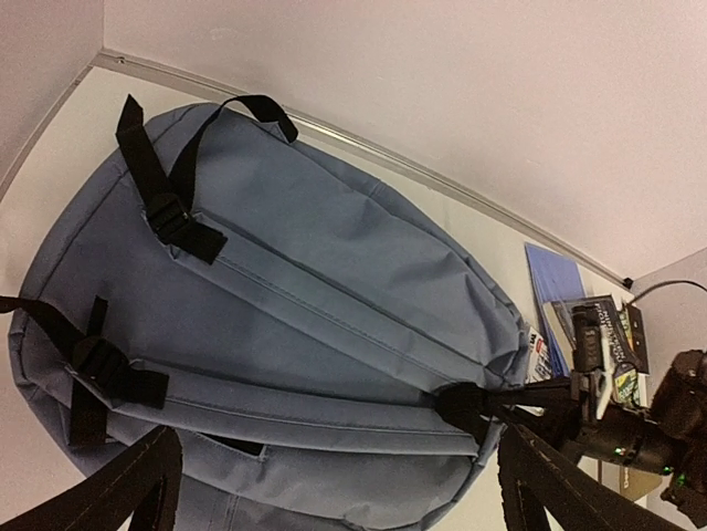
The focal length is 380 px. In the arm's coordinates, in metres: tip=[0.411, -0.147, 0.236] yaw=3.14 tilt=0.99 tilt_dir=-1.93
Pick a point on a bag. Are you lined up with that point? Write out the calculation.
Bag: pixel (299, 300)
Spot straight below the gripper: (228, 432)
Offset right in the picture ~ 0.052 m
Offset up in the picture ~ 0.109 m
Picture right, in the arm's axes = (cos(yaw), sin(yaw)) = (cos(3.14), sin(3.14)) = (-1.000, 0.002)
Picture up, in the arm's axes = (-sin(yaw), cos(yaw)) = (-0.002, -1.000)
Move = offset right * picture right + offset up * picture up = 0.052 * (-1.000, 0.002) + 0.109 * (-0.002, -1.000) = (-0.052, -0.109) m
Target = tip + move = (0.411, -0.147) + (-0.052, -0.109) = (0.359, -0.256) m
Distance to move = sqrt((-0.052)**2 + (-0.109)**2) = 0.121 m
Lined up (within 0.02 m)? 0.121 >= 0.02, so no
